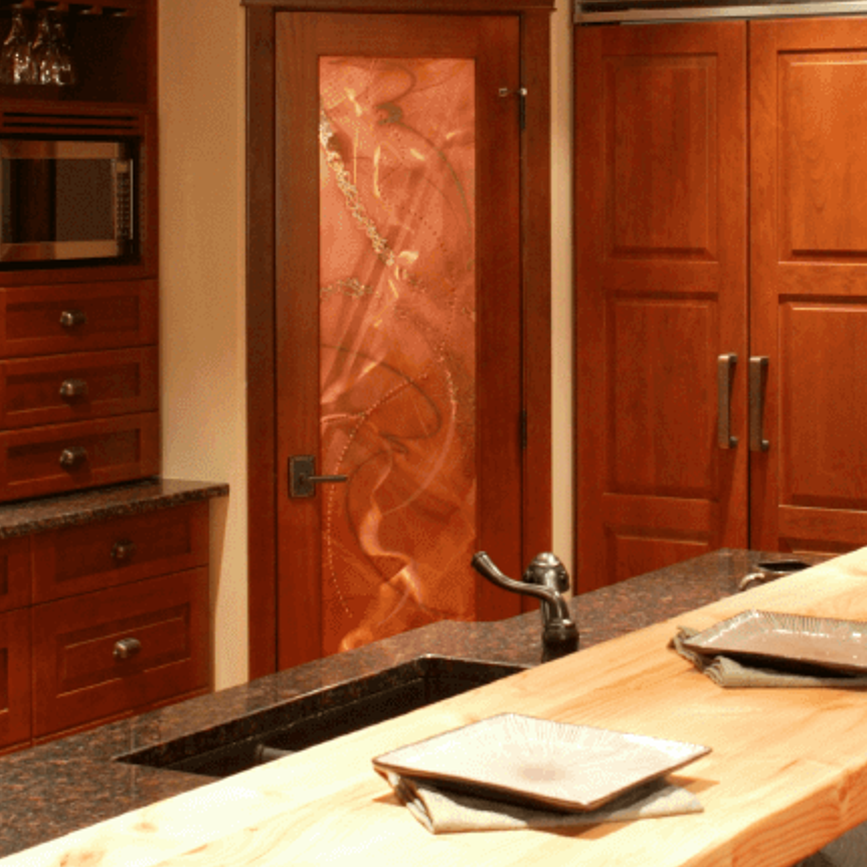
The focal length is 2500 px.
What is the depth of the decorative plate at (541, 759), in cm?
197.0
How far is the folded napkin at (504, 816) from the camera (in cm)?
189.3
